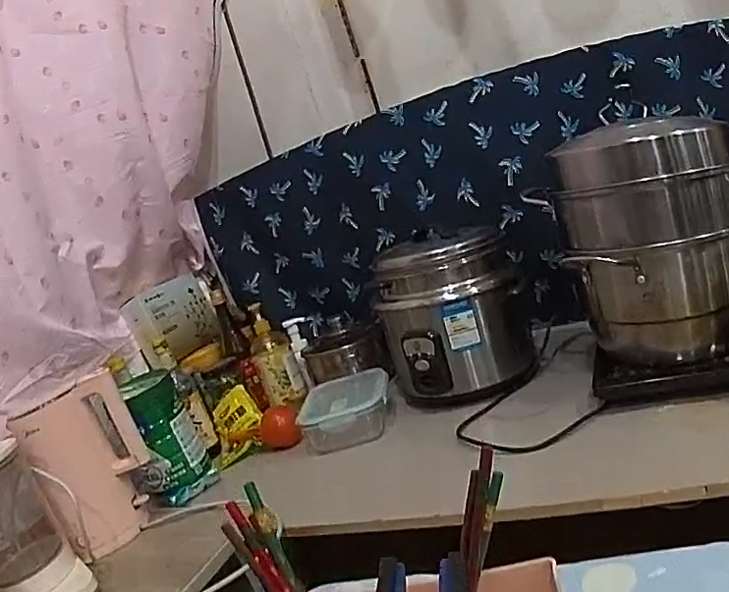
What is the Euclidean distance between point column 461, row 82 and point column 520, row 360?
A. 0.54m
B. 1.03m
C. 1.95m

A. 0.54m

which is deeper point column 461, row 82 or point column 314, row 420
A. point column 314, row 420
B. point column 461, row 82

B. point column 461, row 82

Could you estimate how far point column 143, row 13 is from the camera?
A. 1.22m
B. 1.95m
C. 3.12m
D. 0.77m

A. 1.22m

Along the viewing direction, how far away is point column 520, row 360?
A. 0.98m
B. 0.61m

A. 0.98m

Quick one: depth of point column 428, row 33?
A. 2.09m
B. 1.23m

B. 1.23m

what is distance of point column 364, row 108 to the camera
A. 0.46m
B. 0.93m
C. 0.65m
D. 1.32m

D. 1.32m

Quick one: depth of point column 203, row 104?
A. 12.05m
B. 1.40m
C. 2.87m
D. 5.88m

B. 1.40m

